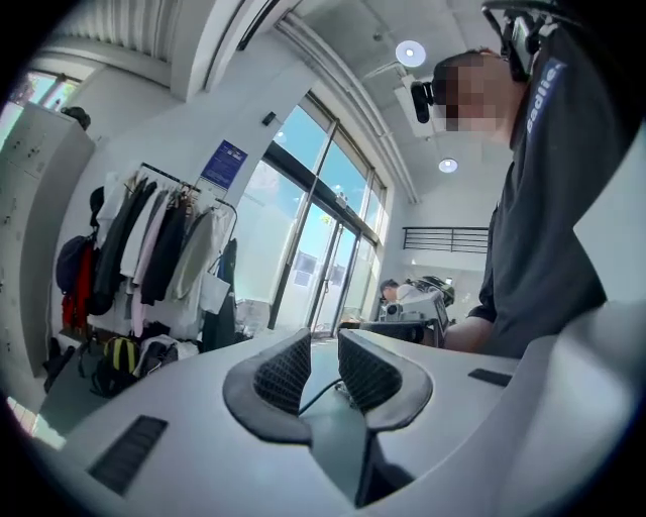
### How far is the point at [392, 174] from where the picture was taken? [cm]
407.6 cm

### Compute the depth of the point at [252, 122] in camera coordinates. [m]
1.305 m

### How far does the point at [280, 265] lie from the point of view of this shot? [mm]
2173 mm

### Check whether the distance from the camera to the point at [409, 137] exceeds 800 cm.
no

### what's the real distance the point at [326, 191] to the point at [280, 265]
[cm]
150.2 cm

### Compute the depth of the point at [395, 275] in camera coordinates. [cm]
448.3 cm

